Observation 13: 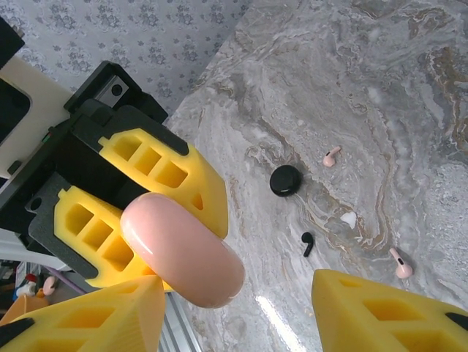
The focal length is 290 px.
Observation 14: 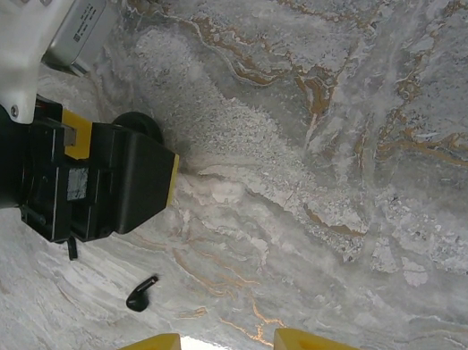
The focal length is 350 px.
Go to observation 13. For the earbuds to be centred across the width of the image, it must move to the left.
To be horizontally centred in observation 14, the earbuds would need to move right.
